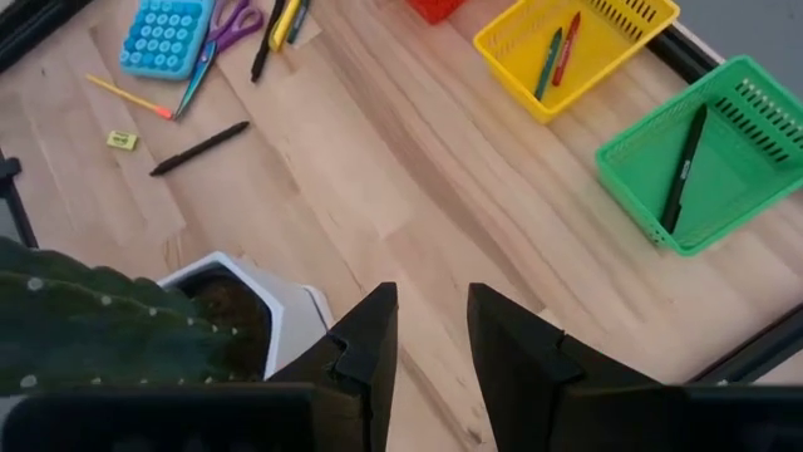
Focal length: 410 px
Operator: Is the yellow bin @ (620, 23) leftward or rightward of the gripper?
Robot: right
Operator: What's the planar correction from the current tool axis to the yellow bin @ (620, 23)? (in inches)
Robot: 8.6 in to the right / 4.3 in up
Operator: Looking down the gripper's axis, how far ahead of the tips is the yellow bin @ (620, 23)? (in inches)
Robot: 14.6 in
